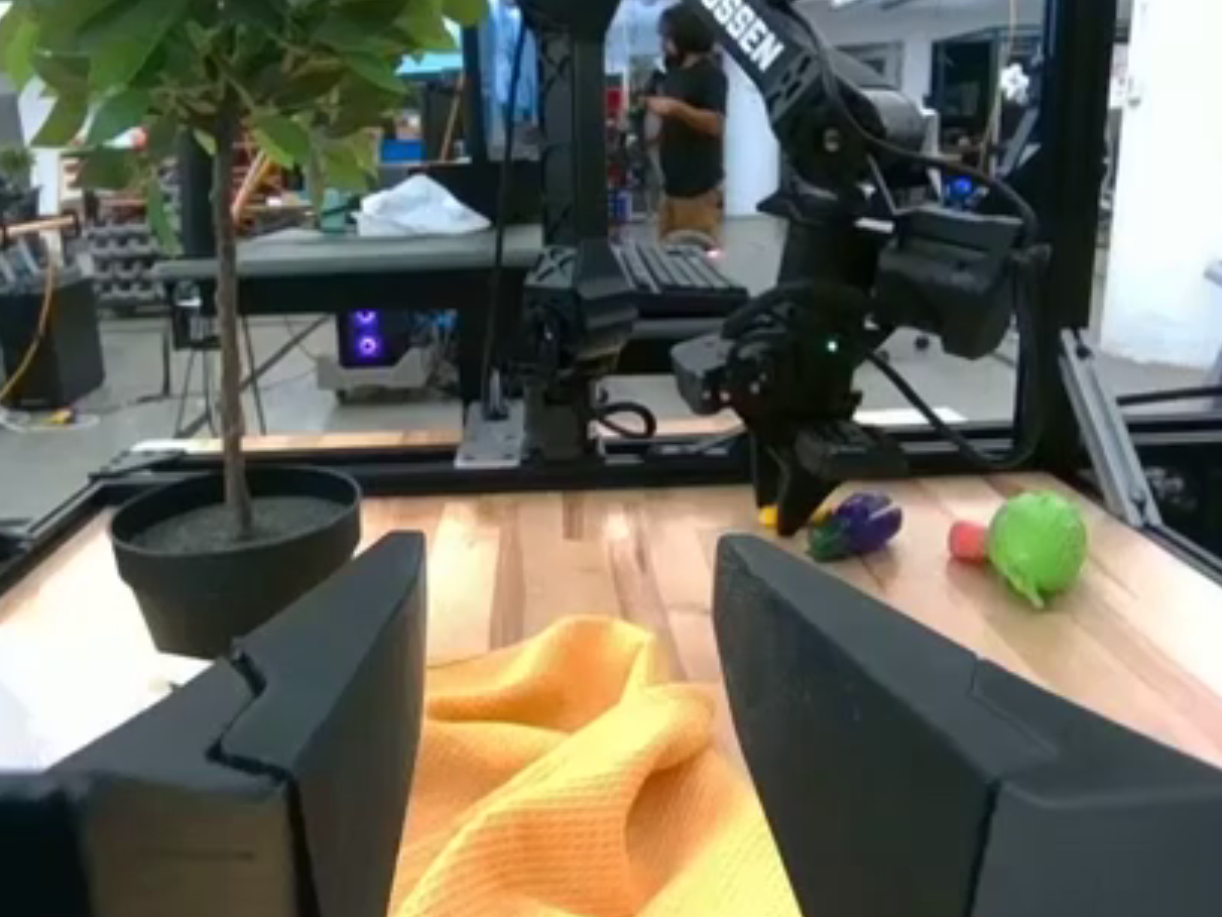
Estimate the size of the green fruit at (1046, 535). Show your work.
Physical size ≈ 5.7 cm
Edges: (1004, 578), (1074, 507)
Apparent size = √((1074 - 1004)² + (578 - 507)²) = 100 px
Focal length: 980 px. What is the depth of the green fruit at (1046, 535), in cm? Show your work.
Distance from the camera = focal length × physical size / apparent size = 980 × 5.7 / 100 = 55.9 cm
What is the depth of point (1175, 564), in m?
0.596
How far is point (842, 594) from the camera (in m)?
0.088
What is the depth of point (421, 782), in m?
0.361
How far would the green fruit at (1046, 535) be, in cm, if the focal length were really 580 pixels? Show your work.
Distance from the camera = focal length × physical size / apparent size = 580 × 5.7 / 100 = 33.1 cm
